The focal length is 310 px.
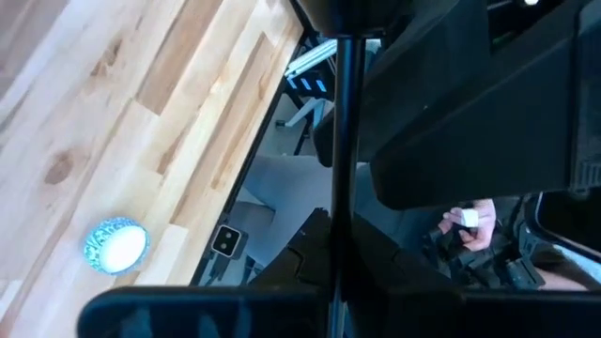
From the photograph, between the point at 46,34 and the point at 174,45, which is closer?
the point at 46,34

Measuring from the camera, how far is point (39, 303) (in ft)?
1.015

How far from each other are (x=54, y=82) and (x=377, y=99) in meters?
0.319

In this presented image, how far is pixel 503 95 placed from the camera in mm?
57

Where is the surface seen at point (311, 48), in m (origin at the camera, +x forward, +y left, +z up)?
(0.622, -0.018, 0.253)

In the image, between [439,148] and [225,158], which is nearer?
[439,148]

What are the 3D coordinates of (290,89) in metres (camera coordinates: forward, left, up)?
(0.818, 0.032, 0.220)

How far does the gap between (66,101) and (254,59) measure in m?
0.287

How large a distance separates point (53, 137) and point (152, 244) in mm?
186

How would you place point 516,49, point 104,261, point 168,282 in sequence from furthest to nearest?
point 168,282 > point 104,261 > point 516,49

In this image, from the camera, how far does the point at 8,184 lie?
266 mm

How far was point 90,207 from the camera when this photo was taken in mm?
331

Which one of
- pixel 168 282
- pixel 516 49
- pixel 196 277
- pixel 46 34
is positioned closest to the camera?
pixel 516 49

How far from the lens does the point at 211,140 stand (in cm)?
46.4

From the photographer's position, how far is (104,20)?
30.2cm

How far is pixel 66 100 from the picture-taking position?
289 millimetres

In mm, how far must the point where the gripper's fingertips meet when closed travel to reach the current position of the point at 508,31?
99

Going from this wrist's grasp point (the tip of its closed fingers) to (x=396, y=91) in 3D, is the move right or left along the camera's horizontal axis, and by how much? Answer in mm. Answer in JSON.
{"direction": "right", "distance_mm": 20}

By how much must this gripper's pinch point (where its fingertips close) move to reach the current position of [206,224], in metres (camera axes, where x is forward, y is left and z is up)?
(0.386, 0.168, -0.068)

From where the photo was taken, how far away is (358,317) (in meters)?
0.073

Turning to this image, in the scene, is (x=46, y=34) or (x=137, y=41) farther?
(x=137, y=41)

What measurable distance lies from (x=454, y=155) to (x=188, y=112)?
40.7 cm

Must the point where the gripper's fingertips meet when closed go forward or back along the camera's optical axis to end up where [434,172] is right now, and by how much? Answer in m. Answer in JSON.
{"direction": "back", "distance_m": 0.045}

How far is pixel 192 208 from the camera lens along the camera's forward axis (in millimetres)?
462

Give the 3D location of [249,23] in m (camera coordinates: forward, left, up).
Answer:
(0.476, 0.084, 0.234)

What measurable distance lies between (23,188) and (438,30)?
1.163ft

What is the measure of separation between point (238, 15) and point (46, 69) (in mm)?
269
